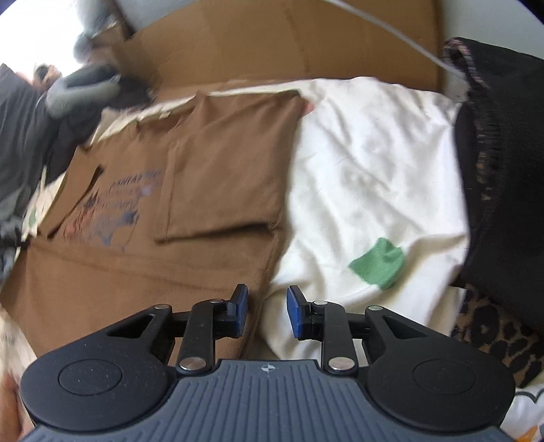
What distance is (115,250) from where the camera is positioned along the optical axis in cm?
25.9

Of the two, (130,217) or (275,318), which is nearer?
(275,318)

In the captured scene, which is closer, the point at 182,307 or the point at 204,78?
the point at 182,307

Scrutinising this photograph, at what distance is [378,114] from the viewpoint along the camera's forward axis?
0.847 feet

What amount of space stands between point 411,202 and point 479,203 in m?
0.062

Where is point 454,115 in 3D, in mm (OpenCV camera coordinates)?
(226, -145, 230)

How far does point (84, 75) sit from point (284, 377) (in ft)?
3.330

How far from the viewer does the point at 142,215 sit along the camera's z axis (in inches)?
10.87

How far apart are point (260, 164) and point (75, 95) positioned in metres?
0.692

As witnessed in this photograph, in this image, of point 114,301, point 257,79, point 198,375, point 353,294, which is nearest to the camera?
point 198,375

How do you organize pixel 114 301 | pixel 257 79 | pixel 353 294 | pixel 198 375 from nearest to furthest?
pixel 198 375 → pixel 353 294 → pixel 114 301 → pixel 257 79

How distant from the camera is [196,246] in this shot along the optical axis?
22.4 centimetres

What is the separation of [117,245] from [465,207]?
36.0cm

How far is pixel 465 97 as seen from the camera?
25.0cm

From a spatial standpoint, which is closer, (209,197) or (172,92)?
(209,197)

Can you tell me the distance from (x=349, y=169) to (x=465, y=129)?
139 mm

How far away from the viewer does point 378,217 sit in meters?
0.189

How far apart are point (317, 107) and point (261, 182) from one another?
5.95 inches

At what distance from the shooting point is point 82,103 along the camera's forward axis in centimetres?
49.6

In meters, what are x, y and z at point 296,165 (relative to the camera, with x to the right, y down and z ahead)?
(0.024, -0.069, 0.256)

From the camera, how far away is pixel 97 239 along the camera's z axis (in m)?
0.283

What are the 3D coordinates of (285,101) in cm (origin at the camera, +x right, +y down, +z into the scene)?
(1.7, -18.0, 31.6)

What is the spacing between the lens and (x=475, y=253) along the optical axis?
0.390ft
